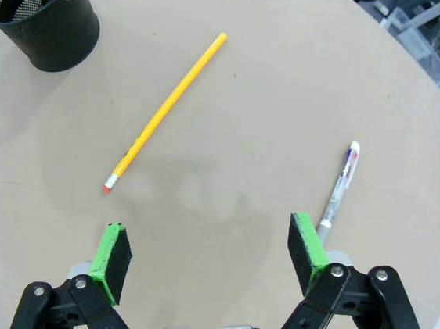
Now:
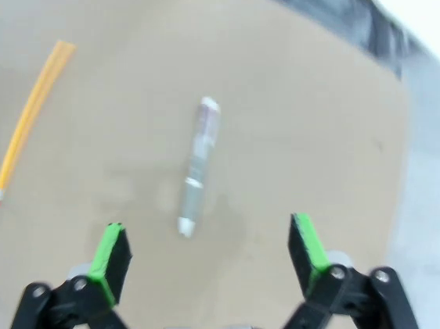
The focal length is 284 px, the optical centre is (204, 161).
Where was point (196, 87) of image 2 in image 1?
[345, 128]
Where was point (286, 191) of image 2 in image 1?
[390, 246]
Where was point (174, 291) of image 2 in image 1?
[272, 323]
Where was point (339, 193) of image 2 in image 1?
[424, 257]
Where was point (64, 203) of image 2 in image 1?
[192, 211]
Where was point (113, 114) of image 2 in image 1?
[266, 131]
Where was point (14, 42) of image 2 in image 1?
[165, 15]
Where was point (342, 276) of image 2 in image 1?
on the gripper
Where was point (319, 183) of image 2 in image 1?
[414, 245]
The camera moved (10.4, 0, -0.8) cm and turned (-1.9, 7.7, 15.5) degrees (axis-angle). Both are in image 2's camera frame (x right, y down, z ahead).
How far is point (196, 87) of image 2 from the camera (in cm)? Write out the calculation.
Match in image 1: (345, 128)
Lens distortion: too large to triangulate
Estimated depth ≈ 29.7 cm
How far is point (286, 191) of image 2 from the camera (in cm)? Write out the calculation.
Match in image 1: (390, 246)
Lens distortion: too large to triangulate
Estimated depth ≈ 31.0 cm
